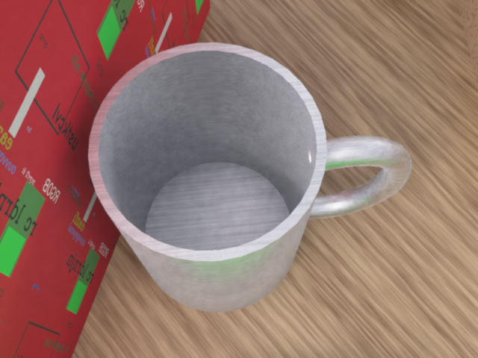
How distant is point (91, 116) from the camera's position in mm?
198

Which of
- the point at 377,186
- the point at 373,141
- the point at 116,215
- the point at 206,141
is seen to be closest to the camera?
the point at 116,215

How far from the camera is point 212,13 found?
314 mm

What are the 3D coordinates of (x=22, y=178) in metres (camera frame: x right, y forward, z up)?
(-0.058, 0.162, 0.000)

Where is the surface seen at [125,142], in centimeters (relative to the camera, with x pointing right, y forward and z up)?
(-3.9, 21.0, 1.3)

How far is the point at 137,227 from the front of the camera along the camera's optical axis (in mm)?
247

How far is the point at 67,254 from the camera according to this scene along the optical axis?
0.213 meters

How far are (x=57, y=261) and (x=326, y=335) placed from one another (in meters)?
0.117

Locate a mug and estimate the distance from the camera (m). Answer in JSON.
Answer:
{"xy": [223, 171], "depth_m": 0.278}

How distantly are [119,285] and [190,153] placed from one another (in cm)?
6.6

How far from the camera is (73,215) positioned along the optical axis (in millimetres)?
207

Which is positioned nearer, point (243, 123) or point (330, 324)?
point (243, 123)

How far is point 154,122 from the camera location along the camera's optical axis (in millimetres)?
222

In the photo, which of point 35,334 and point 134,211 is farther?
point 134,211

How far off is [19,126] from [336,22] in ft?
0.664

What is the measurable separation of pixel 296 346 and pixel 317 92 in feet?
0.399

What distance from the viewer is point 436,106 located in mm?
294

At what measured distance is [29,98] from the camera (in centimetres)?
15.3
